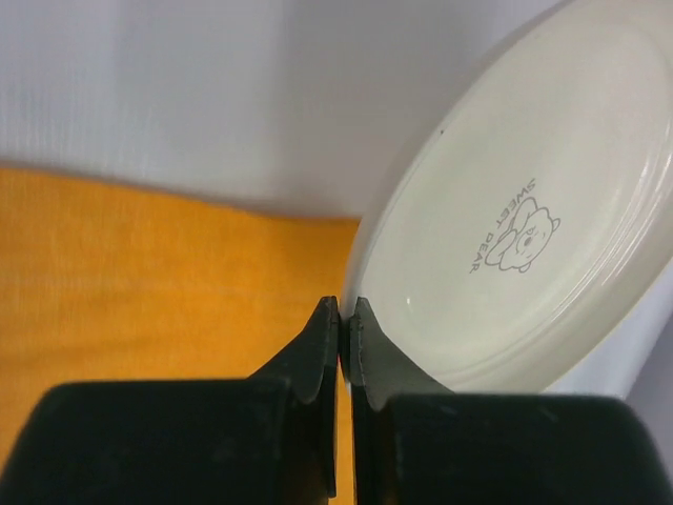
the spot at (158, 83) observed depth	170 millimeters
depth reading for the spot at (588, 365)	516 millimeters
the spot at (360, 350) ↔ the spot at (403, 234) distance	61 millimeters
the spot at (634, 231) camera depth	215 millimeters
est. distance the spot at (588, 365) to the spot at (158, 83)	562 millimeters
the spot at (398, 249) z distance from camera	147 millimeters
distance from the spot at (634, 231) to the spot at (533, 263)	67 millimeters
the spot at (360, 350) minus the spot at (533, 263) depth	-104 millimeters
